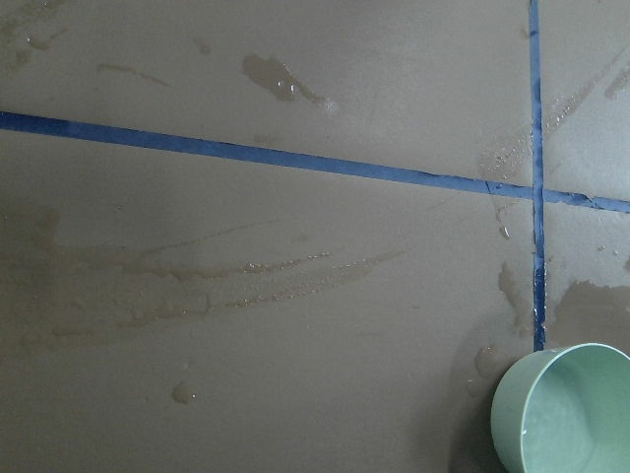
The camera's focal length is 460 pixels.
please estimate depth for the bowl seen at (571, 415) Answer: About 34.6 cm
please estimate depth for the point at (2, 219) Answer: About 25.0 cm
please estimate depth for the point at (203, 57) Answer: About 29.3 cm
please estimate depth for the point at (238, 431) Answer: About 27.7 cm
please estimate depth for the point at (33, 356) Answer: About 24.9 cm
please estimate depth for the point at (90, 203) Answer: About 26.5 cm
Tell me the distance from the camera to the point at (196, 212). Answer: About 28.2 cm
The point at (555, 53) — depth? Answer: About 38.3 cm
